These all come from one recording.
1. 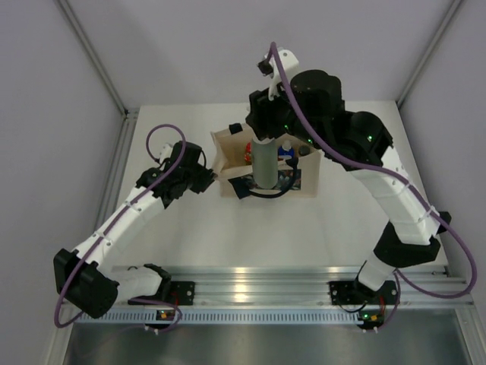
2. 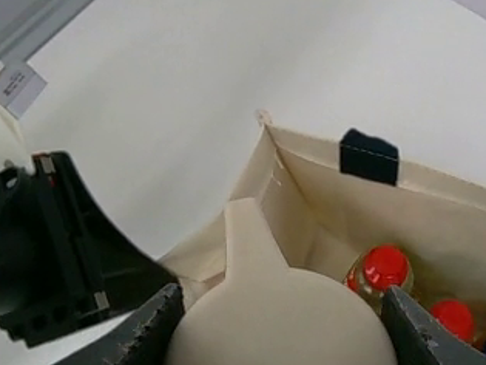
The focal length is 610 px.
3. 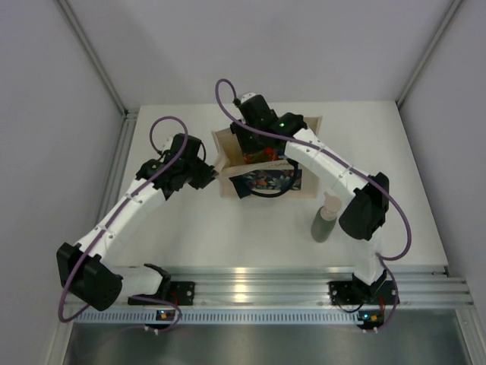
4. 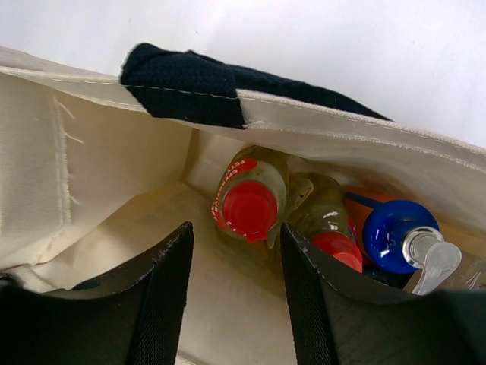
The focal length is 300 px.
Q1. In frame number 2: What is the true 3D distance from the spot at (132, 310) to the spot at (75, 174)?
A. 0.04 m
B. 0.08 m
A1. B

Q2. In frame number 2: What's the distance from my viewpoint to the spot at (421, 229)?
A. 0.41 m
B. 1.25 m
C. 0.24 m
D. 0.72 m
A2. A

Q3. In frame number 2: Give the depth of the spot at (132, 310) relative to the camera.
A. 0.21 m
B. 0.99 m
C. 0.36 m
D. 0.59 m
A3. C

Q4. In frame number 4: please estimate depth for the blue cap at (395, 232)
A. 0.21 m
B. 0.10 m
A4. A

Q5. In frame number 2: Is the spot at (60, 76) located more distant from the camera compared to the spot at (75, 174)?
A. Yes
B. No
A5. A

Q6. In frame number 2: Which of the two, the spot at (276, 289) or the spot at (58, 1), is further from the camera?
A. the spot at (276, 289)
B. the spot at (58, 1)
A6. B

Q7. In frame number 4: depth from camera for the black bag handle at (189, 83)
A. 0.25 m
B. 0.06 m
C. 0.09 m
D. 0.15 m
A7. C

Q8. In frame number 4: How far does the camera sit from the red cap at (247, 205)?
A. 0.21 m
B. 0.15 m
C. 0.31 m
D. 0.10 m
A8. B

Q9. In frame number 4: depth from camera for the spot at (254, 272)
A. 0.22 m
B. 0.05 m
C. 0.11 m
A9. A

